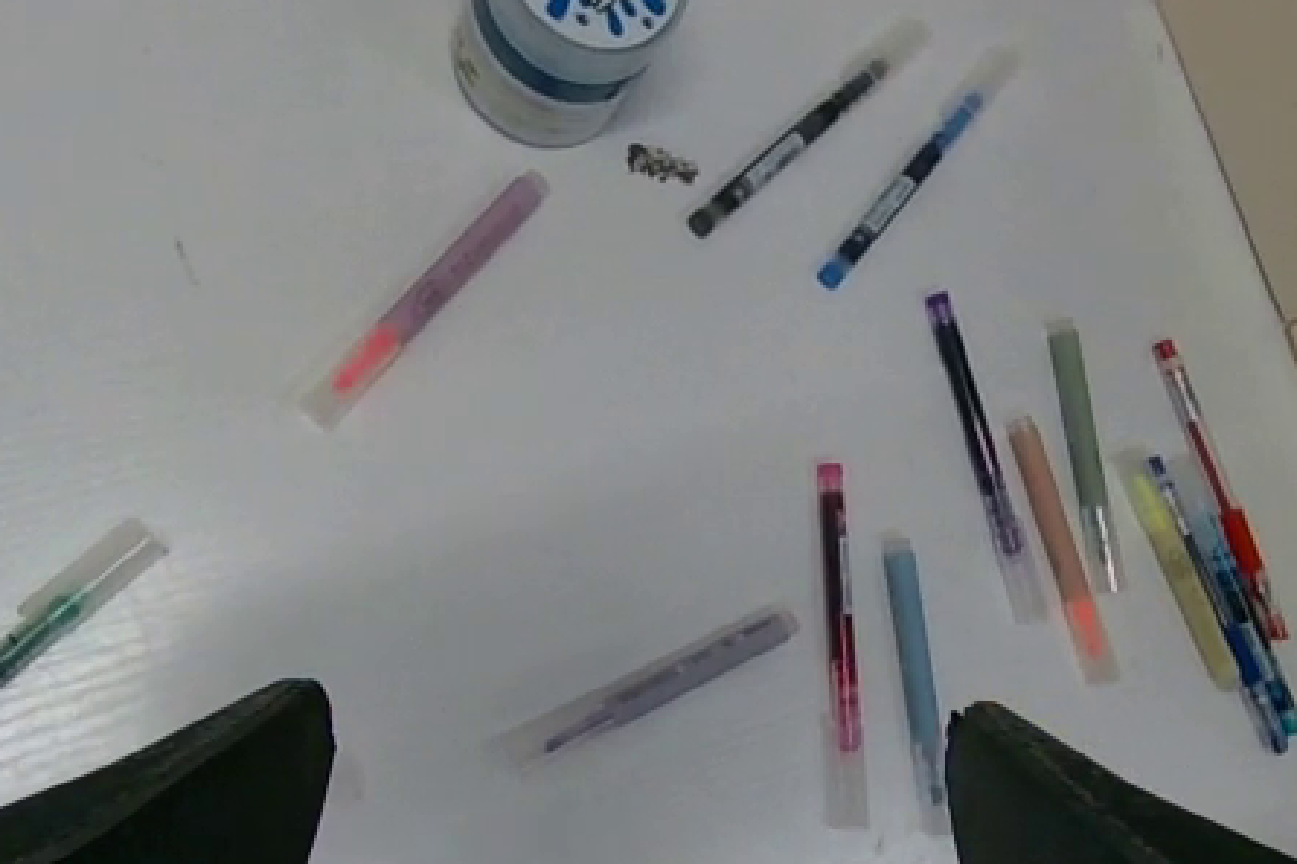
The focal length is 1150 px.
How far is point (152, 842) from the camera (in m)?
0.102
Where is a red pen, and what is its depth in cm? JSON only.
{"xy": [1164, 353], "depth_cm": 50.9}
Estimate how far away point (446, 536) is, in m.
0.394
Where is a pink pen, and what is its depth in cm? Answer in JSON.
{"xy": [332, 397], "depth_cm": 38.3}
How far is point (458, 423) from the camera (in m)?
0.397
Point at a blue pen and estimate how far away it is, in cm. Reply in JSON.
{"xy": [984, 82], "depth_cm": 48.6}
